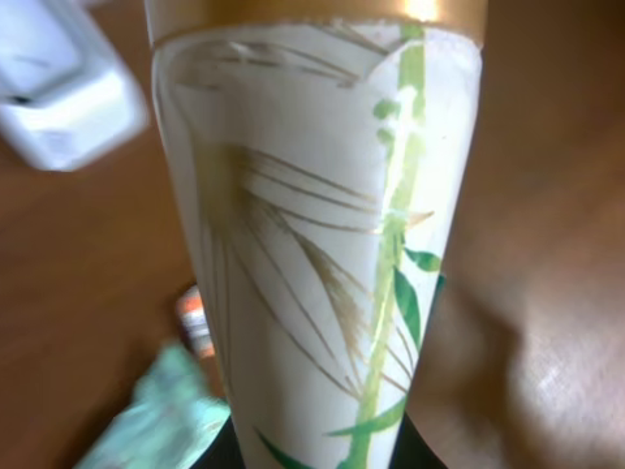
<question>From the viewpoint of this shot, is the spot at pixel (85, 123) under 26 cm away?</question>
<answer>no</answer>
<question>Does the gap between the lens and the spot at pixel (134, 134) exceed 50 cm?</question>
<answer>no</answer>
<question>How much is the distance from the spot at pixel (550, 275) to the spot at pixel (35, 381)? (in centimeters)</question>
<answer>49.5 cm</answer>
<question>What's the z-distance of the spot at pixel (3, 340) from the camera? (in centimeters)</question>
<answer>32.2 cm</answer>
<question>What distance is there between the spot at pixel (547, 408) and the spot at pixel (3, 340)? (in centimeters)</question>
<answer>48.8 cm</answer>
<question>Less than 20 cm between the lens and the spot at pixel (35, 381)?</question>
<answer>no</answer>
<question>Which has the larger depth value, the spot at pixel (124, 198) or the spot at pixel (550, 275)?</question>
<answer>the spot at pixel (550, 275)</answer>
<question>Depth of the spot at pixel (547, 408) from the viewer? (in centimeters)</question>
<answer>41.5 cm</answer>
